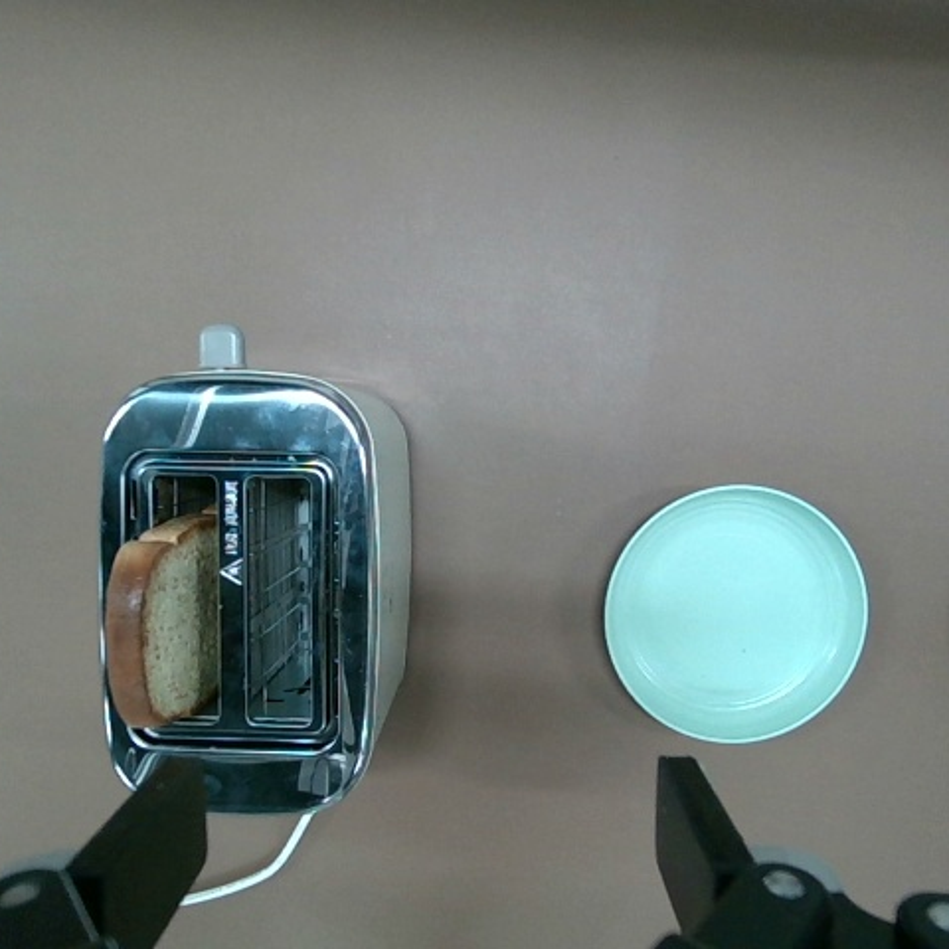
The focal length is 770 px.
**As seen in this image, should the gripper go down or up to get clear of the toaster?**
down

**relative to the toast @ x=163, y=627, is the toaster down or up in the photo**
up

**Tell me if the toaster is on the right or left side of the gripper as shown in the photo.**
left

